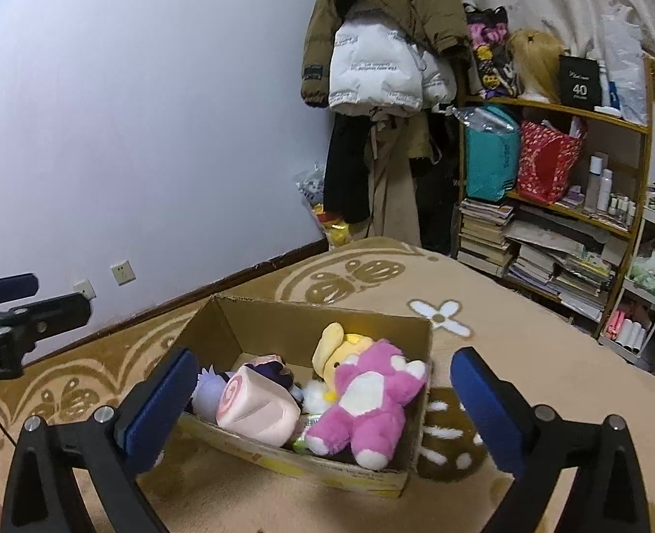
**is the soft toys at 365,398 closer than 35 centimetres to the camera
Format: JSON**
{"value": true}

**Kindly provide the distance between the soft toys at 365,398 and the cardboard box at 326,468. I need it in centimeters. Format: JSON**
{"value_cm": 6.1}

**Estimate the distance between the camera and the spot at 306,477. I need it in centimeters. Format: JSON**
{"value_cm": 23.2}

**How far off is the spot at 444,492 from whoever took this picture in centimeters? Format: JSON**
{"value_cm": 21.3}

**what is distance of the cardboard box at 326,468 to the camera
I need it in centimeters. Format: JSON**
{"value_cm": 18.4}

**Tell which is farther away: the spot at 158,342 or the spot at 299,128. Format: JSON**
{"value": "spot at 299,128"}

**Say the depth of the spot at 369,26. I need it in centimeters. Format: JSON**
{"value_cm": 69.4}

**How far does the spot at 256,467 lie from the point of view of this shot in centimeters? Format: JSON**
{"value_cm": 26.3}

